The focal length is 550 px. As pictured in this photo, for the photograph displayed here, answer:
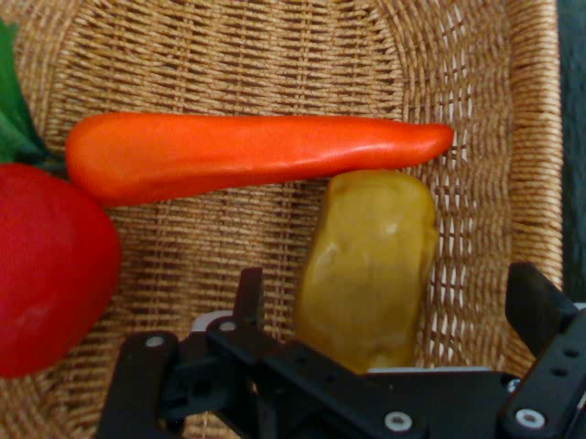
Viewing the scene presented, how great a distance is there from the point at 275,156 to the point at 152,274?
0.271 feet

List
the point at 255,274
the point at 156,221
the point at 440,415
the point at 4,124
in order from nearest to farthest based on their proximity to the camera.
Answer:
1. the point at 440,415
2. the point at 255,274
3. the point at 4,124
4. the point at 156,221

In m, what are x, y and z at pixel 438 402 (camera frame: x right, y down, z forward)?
(0.028, 0.036, 0.108)

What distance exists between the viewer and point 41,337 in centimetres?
19.9

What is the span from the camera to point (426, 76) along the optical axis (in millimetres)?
280

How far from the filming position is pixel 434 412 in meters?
0.105

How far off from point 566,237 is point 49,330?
0.734 feet

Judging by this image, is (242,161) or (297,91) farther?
(297,91)

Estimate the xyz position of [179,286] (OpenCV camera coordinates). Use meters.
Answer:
(-0.054, 0.032, 0.262)

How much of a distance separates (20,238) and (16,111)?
0.071 meters

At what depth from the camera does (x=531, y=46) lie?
0.730ft

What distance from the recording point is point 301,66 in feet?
0.933

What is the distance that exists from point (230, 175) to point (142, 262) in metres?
0.063

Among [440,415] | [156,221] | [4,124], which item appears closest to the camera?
[440,415]

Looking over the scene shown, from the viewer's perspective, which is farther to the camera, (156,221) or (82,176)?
(156,221)

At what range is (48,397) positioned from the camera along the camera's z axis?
0.247 metres

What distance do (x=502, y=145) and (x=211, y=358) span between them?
161mm

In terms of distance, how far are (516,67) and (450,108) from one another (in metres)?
0.044

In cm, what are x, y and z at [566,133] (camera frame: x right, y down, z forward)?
(12.7, -4.0, 26.1)

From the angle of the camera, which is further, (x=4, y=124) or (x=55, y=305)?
(x=4, y=124)

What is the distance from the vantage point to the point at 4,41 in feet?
0.810

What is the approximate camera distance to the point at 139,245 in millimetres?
264

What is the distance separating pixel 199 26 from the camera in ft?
0.936
